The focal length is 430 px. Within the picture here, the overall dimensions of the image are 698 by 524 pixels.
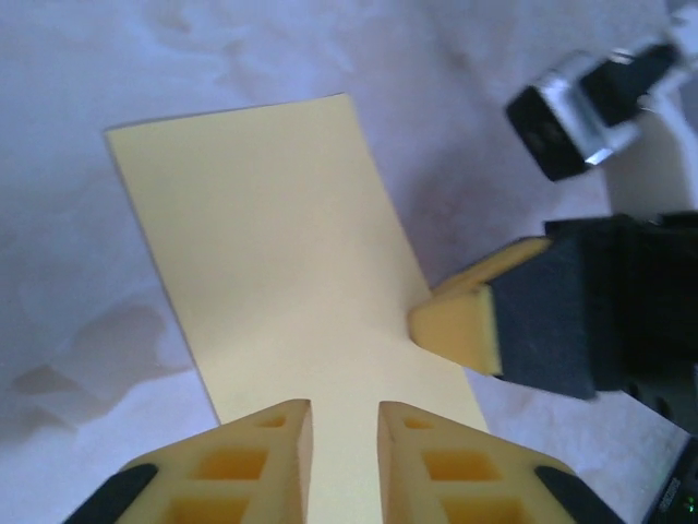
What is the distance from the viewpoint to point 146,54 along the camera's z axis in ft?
0.440

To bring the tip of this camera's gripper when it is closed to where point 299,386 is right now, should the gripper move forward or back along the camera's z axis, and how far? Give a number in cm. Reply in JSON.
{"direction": "forward", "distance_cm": 6.6}

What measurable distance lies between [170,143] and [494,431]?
0.210 metres

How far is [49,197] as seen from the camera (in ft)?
0.383

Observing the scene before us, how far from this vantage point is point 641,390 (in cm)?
15.1

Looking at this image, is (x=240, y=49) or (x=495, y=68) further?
(x=495, y=68)

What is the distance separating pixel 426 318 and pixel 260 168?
0.089 m

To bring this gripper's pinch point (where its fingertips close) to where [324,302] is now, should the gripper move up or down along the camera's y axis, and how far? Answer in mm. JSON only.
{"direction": "up", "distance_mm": 20}

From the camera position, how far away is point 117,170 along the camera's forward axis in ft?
0.417

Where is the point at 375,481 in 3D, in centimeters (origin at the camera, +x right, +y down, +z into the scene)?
(1.4, 9.1, 17.9)

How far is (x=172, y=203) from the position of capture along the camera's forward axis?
0.136 meters

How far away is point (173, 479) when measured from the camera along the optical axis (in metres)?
0.061

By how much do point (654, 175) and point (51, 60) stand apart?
0.204 m

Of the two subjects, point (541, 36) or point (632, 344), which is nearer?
point (632, 344)

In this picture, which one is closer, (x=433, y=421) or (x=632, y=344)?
(x=433, y=421)

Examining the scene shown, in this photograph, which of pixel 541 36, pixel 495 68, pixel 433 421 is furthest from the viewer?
pixel 541 36

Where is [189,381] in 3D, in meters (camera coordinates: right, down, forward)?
(-0.049, 0.037, 0.136)

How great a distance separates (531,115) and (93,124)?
0.165m

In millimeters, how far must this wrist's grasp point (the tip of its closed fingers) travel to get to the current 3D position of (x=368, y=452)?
95

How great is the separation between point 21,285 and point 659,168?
0.691 ft

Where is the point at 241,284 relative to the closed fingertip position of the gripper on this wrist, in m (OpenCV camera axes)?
(-0.036, -0.028, 0.055)

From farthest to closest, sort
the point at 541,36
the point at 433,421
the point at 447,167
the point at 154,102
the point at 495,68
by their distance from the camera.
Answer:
the point at 541,36 > the point at 495,68 > the point at 447,167 > the point at 154,102 > the point at 433,421

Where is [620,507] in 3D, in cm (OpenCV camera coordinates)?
(20.6, 17.9, 31.5)

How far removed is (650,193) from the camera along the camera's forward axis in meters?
0.163

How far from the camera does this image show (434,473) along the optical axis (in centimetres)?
7.2

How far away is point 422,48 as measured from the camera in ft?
0.698

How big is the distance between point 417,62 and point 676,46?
10.4cm
